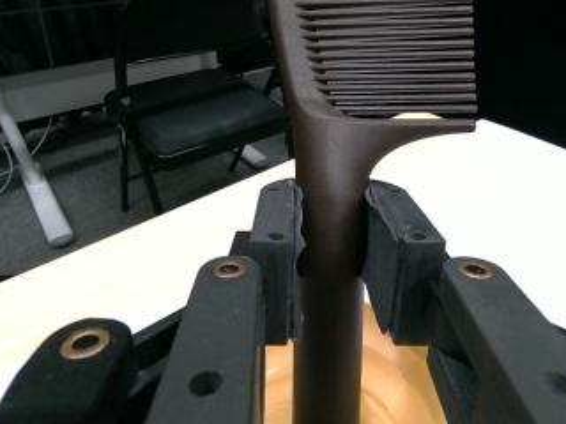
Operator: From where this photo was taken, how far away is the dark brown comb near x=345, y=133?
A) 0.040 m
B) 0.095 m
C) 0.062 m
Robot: B
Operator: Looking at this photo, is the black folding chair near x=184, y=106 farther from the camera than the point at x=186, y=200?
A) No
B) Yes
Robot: A
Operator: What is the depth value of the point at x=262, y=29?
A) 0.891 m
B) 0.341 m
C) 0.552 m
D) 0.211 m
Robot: A
